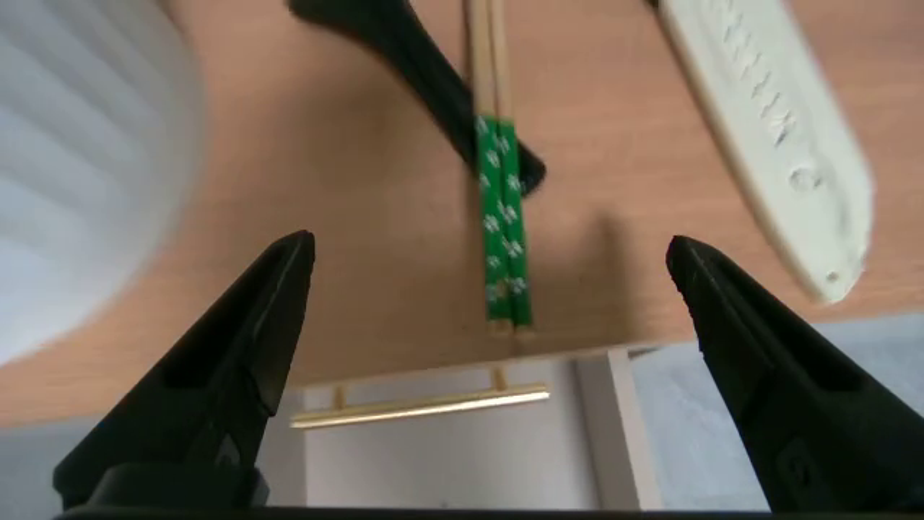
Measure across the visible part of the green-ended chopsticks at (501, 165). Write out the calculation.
Physical span ~ 1.3 cm
Opposite edges: (480, 167), (518, 164)
Span in the image = sqrt((518 - 480)**2 + (167 - 164)**2) = 38 px
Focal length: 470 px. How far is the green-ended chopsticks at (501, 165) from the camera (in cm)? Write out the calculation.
Distance = focal length * physical span / span in the image = 470 * 1.3 / 38 = 16.1 cm
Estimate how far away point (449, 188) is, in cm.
16.3
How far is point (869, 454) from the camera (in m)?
0.064
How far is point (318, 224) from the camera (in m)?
0.158
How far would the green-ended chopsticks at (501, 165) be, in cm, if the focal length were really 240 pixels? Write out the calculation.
Distance = focal length * physical span / span in the image = 240 * 1.3 / 38 = 8.2 cm
